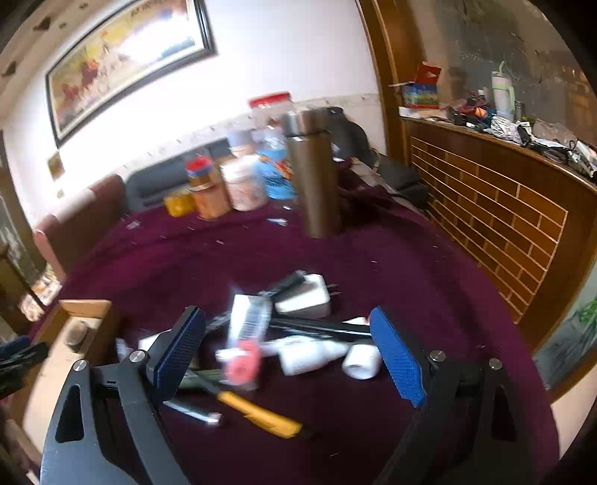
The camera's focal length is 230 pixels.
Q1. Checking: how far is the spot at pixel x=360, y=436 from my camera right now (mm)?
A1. 119 millimeters

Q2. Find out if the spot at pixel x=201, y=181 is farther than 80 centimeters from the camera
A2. no

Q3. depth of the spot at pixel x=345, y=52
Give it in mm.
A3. 1214 millimeters

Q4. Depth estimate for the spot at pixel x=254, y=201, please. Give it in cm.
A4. 48.1 centimeters

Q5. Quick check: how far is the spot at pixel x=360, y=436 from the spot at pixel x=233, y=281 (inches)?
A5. 9.6 inches

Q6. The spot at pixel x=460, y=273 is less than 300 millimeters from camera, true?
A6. yes

